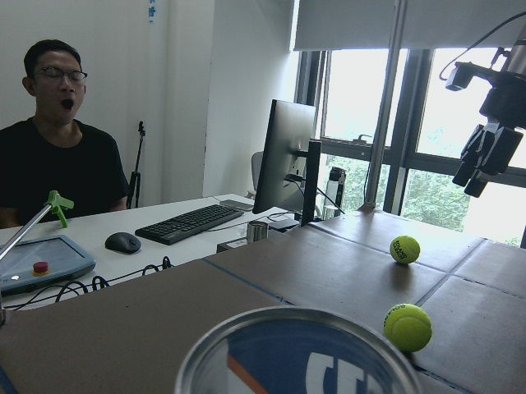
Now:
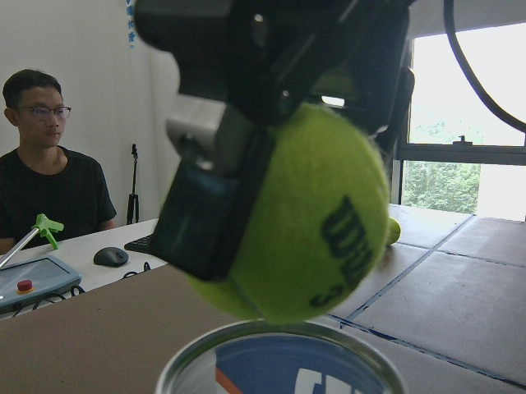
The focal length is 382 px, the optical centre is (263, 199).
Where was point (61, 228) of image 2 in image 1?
[71, 206]
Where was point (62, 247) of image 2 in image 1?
[72, 226]
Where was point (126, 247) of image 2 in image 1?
[138, 233]
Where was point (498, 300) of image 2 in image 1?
[519, 336]
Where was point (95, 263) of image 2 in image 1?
[107, 247]
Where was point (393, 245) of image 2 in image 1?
[411, 265]
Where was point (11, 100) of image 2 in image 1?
[28, 69]
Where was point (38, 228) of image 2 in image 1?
[50, 205]
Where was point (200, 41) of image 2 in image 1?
moved
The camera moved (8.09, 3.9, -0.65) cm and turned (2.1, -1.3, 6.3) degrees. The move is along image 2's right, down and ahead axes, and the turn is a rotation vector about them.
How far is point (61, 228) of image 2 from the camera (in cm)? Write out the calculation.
Same point in image 1: (71, 206)
Lens distortion: small
Corrected for the turn = (71, 206) rotated by (-2.1, 1.3, -6.3) degrees = (84, 240)
Disparity in x = 84 - 61 = 23 px
Pixels from centre = 84 - 263 = -179 px
Depth = (focal length * move right - pixels from centre * move ahead) / disparity = (382 * 8.09 - (-179) * (-0.65)) / 23 = (3090.38 - 116.35) / 23 = 2974.03 / 23 = 129.3 cm
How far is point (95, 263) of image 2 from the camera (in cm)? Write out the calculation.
Same point in image 1: (107, 247)
Lens distortion: small
Corrected for the turn = (107, 247) rotated by (-2.1, 1.3, -6.3) degrees = (123, 277)
Disparity in x = 123 - 95 = 28 px
Pixels from centre = 123 - 263 = -140 px
Depth = (focal length * move right - pixels from centre * move ahead) / disparity = (382 * 8.09 - (-140) * (-0.65)) / 28 = (3090.38 - 91) / 28 = 2999.38 / 28 = 107.1 cm
